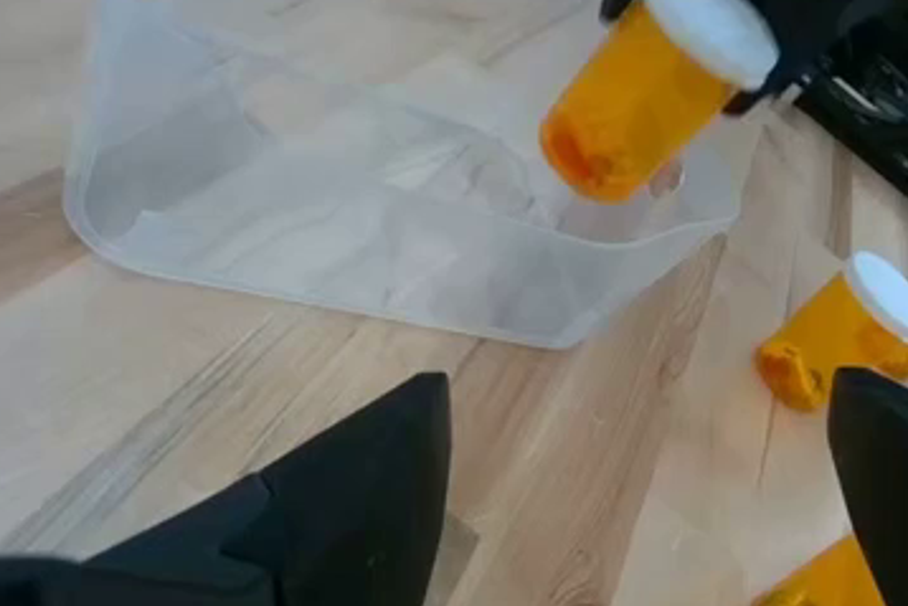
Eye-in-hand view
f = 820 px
Operator: which way do i move the gripper sideways to line up with the basket at 300,181?
Robot: left
Operator: From the camera's view, to reach the basket at 300,181, which way must the pill bottle at 650,87 travel horizontally?
Robot: left
Operator: Quick question: up or down in the image to get the gripper away from the pill bottle at 650,87?
Robot: down
Operator: If the pill bottle at 650,87 were slid to the basket at 300,181, which way would it move in the image, down or up?
Robot: down
